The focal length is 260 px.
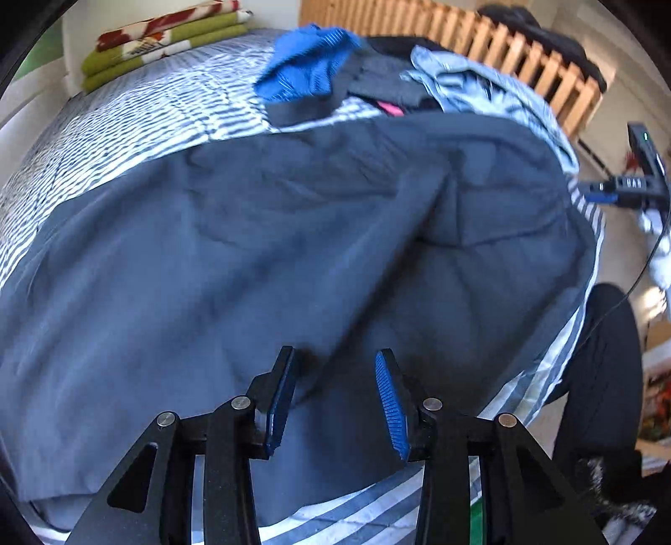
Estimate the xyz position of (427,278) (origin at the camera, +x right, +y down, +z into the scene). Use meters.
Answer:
(0.062, -0.004, 0.171)

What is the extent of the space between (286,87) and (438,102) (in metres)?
0.214

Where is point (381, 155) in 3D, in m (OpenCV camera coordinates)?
(0.041, -0.120, 0.220)

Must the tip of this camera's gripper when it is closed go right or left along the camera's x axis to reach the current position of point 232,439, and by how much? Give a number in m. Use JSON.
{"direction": "left", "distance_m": 0.030}

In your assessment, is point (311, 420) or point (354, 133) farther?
point (354, 133)

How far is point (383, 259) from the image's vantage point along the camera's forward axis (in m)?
0.162

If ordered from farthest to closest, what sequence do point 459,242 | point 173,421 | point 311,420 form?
point 459,242 > point 311,420 > point 173,421

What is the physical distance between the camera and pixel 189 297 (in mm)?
139

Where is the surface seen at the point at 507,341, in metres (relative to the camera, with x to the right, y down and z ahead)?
(0.126, 0.042, 0.158)

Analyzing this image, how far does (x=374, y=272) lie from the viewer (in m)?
0.158

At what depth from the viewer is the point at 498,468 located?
49 mm

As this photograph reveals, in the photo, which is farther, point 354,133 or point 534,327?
point 354,133

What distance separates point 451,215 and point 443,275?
5.8 centimetres

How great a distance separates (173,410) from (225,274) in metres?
0.089

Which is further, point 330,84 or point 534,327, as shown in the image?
point 330,84

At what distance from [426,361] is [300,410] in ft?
0.260

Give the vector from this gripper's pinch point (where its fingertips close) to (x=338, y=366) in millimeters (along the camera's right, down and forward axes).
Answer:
(1, 10, 7)

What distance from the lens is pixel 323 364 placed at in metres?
0.135

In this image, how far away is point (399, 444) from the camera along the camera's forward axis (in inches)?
2.85

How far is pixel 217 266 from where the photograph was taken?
0.148 m

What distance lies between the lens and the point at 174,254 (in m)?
0.151

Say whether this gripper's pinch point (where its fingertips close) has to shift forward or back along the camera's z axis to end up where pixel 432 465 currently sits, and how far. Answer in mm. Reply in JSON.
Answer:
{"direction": "back", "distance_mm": 78}

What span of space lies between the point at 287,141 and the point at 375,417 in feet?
0.762

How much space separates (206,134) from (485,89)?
15.15 inches

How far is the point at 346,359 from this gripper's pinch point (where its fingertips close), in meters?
0.013

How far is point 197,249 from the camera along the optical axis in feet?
0.499

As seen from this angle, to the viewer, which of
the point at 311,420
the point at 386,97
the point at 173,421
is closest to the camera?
the point at 173,421
